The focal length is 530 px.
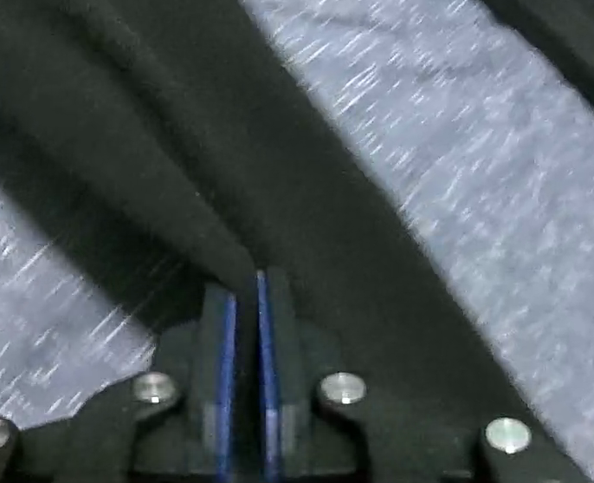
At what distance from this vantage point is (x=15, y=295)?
0.156 meters

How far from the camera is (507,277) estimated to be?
0.246 m

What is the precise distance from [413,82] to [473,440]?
9.31 inches

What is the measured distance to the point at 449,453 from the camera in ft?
0.246

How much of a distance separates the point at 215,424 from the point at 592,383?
238 mm

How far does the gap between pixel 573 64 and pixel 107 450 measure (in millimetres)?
385

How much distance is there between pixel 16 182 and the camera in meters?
0.167

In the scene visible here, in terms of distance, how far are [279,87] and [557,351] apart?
185 millimetres

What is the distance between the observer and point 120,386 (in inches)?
3.27

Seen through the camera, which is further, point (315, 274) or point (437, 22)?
point (437, 22)

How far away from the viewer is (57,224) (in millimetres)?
169

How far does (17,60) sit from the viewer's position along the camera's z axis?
16.1cm

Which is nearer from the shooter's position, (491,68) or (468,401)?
(468,401)

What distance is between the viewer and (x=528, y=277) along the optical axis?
9.95 inches

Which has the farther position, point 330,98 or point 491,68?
point 491,68

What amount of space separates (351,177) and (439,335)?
68mm

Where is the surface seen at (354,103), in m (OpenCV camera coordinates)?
(0.029, -0.067, 0.256)

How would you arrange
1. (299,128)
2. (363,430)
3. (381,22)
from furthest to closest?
(381,22) > (299,128) > (363,430)

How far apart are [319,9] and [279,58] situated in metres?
0.078

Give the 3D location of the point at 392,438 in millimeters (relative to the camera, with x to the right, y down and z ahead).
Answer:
(15, 30, 75)

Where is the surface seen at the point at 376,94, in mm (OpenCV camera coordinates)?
(42, -74, 265)

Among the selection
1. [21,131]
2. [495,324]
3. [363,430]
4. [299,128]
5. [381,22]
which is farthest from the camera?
[381,22]

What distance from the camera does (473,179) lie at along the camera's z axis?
26.5 cm
